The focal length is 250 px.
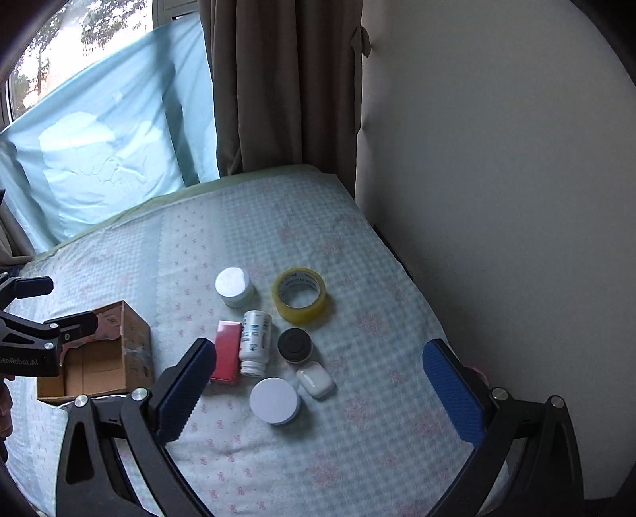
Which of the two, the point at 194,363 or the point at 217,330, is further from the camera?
the point at 217,330

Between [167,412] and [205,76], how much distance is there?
0.997 m

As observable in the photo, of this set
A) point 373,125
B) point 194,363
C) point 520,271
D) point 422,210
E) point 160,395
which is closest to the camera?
point 160,395

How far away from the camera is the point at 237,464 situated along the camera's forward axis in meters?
0.277

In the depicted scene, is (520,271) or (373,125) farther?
(373,125)

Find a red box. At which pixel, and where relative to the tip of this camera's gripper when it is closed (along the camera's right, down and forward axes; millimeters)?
(226,353), offset (-149, 94, 231)

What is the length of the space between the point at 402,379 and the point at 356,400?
0.086 metres

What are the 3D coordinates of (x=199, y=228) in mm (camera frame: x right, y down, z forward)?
(-314, -117, 583)

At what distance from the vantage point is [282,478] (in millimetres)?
266

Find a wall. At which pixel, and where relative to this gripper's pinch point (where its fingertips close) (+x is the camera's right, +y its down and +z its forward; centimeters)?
(497, 178), offset (33.2, -21.2, 21.2)

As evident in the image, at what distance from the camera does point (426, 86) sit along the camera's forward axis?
40.3cm

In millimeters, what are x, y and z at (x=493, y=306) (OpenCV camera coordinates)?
(371, 72, 417)

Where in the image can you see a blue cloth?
[99,150]

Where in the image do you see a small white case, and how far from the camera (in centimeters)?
(316,379), 35.8 centimeters

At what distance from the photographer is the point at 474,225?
17.01 inches

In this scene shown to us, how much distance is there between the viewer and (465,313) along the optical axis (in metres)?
0.507

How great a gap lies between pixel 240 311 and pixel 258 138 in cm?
56.7

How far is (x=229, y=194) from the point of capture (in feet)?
2.170

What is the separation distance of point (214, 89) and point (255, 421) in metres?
0.820

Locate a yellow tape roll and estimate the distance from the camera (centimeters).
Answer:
(299,294), 47.0 centimeters

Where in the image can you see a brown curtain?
(286, 79)

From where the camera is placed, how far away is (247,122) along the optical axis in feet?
2.051

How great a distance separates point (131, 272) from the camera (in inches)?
19.36
